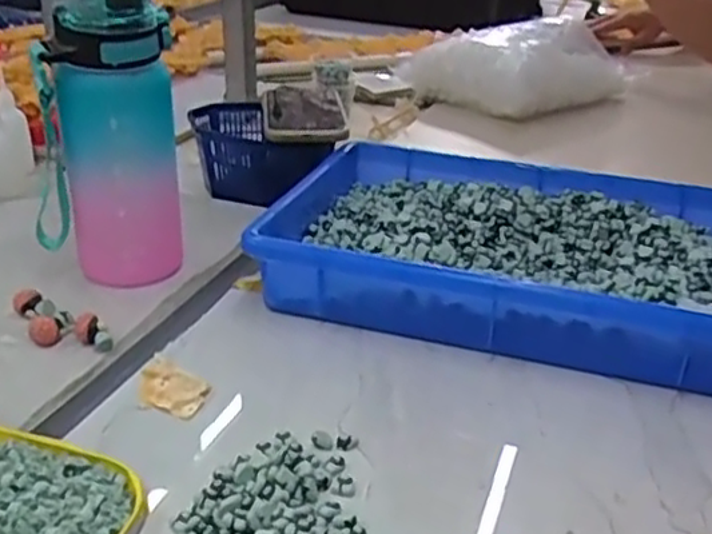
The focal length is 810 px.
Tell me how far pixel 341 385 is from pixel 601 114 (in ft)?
2.598

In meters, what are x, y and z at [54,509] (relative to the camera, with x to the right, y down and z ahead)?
(-0.145, 0.117, 0.397)

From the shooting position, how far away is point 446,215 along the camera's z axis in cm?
67.6

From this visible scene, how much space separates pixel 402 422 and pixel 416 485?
0.060m

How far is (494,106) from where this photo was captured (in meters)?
1.112

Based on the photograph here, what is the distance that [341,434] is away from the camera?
475 mm

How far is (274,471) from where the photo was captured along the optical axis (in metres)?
0.429

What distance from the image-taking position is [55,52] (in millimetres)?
554

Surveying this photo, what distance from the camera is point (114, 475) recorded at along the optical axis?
1.409 feet

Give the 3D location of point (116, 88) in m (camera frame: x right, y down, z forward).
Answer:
(-0.162, -0.121, 0.557)

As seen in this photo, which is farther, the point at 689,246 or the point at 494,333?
the point at 689,246

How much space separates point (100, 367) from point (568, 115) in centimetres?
81.3

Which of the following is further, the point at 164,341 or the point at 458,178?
the point at 458,178

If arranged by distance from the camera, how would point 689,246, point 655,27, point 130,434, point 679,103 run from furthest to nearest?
point 655,27 → point 679,103 → point 689,246 → point 130,434

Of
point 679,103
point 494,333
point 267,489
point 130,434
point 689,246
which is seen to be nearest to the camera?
point 267,489

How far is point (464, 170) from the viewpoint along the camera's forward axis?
740 mm

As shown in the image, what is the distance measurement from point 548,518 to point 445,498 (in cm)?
5.4

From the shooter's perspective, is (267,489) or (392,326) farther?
(392,326)

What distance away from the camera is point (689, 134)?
3.855 ft

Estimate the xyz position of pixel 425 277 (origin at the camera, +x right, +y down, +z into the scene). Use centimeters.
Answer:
(4.6, 0.7, 53.8)

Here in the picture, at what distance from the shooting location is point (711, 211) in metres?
0.680

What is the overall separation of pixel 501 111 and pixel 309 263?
0.635 meters

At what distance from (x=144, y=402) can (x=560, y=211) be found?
38.1 cm
